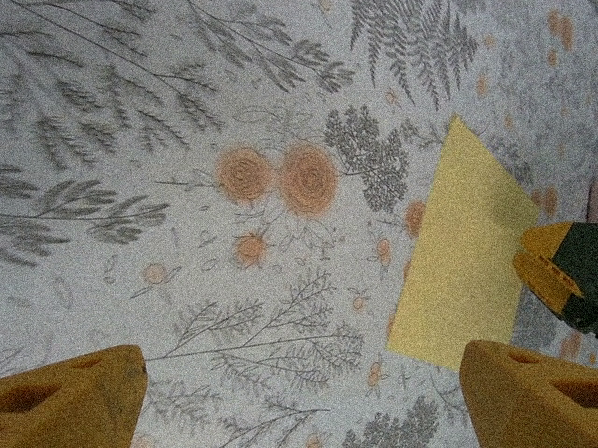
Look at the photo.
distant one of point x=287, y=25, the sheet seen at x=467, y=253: sheet seen at x=467, y=253
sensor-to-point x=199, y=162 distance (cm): 17.4
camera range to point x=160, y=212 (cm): 16.4
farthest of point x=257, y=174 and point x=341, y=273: point x=341, y=273
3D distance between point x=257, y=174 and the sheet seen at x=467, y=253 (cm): 21.9
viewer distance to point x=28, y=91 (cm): 13.4
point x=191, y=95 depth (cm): 17.0
